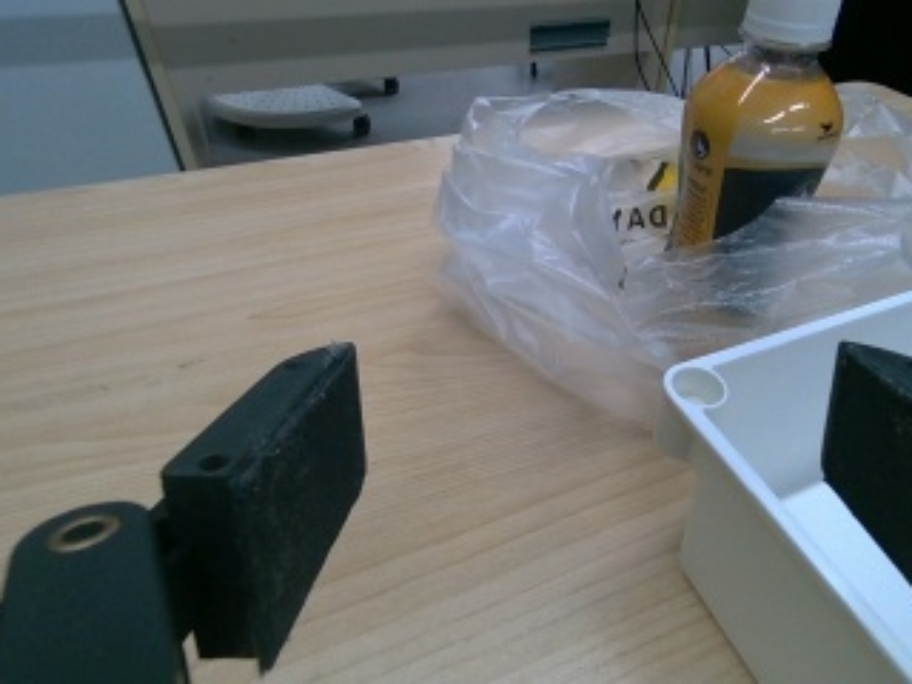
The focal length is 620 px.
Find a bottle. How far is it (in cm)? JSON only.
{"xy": [759, 141], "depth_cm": 21.8}
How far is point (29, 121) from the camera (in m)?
1.14
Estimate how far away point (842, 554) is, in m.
0.23
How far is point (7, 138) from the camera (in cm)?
114.1
